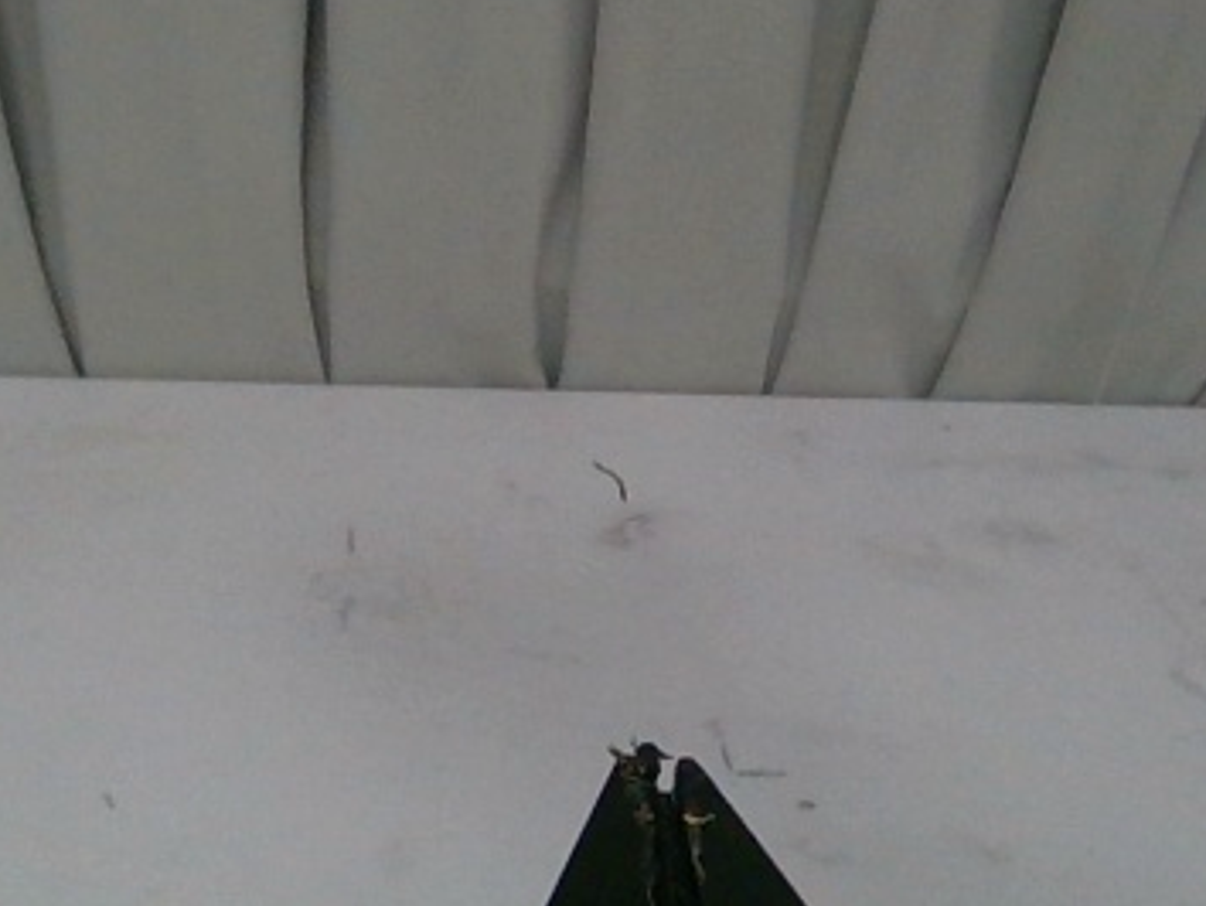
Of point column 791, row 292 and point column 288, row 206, point column 288, row 206 is higher.
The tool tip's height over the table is 260 mm.
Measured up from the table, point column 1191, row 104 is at 171 mm.
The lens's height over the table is 331 mm.
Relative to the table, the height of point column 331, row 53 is 177 mm.
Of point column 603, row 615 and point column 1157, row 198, point column 1157, row 198 is higher.
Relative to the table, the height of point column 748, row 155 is 137 mm.
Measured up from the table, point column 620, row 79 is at 172 mm.
